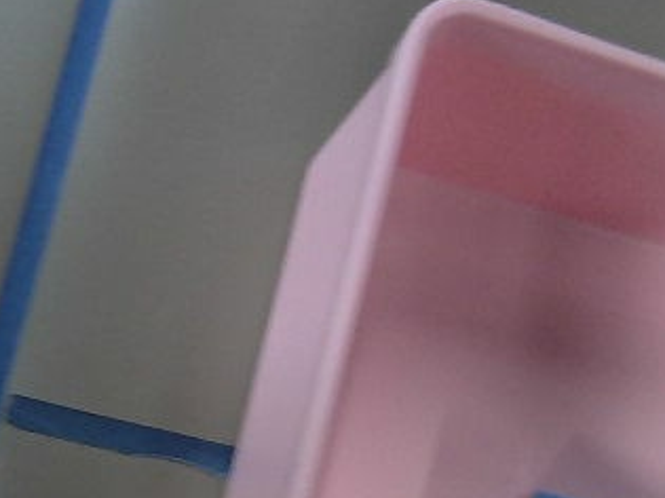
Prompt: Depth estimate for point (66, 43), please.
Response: 31.2 cm

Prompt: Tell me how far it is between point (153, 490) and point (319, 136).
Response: 12.9 cm

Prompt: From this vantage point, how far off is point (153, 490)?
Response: 30.2 cm

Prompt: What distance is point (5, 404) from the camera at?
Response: 29.1 cm

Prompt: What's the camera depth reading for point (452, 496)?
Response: 33.1 cm

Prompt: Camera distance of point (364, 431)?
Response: 32.4 cm

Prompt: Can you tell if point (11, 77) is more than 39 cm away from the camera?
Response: nope

